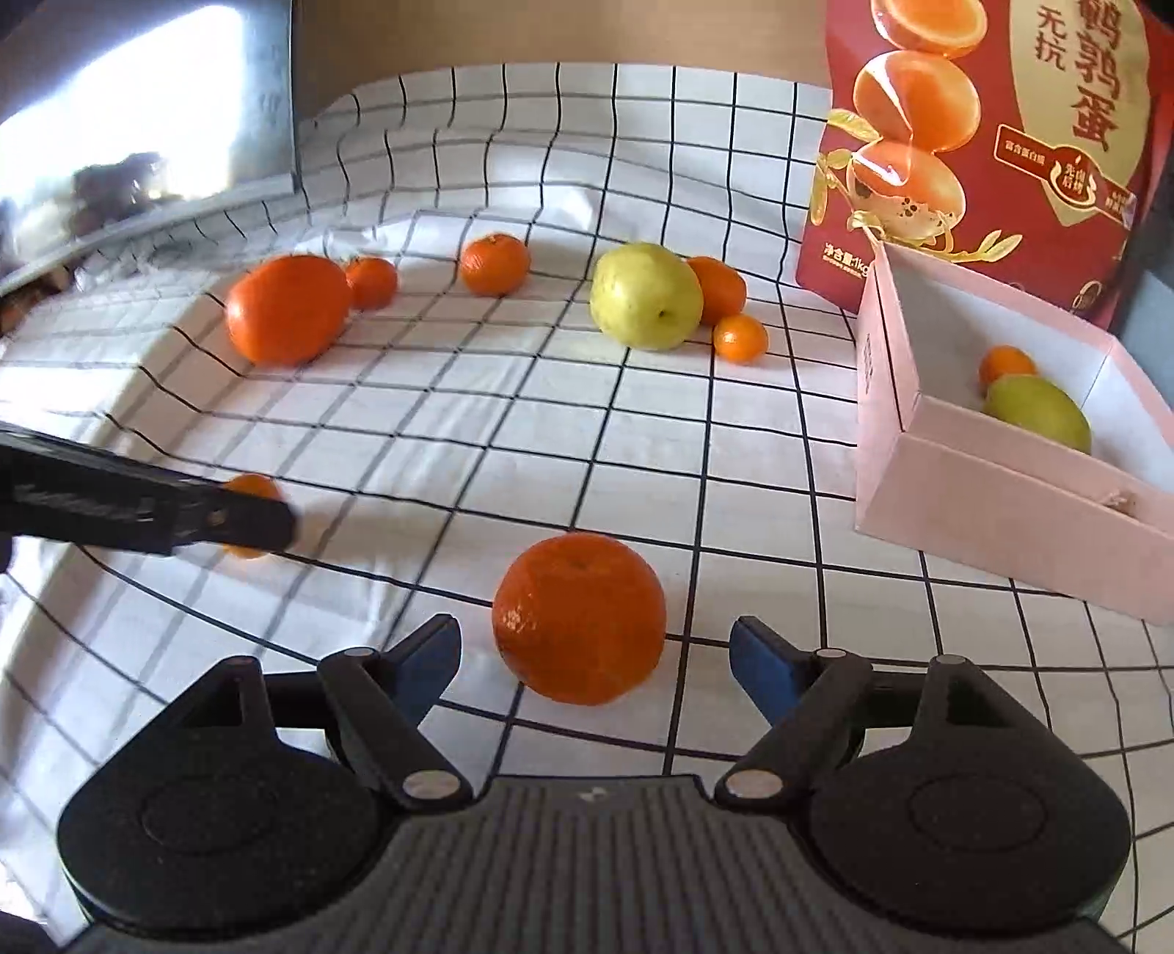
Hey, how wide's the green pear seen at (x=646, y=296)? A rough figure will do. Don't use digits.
Two inches

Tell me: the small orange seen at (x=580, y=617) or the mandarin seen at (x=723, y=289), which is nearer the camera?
The small orange

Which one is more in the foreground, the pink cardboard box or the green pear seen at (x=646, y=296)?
The pink cardboard box

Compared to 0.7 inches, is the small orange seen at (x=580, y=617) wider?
Yes

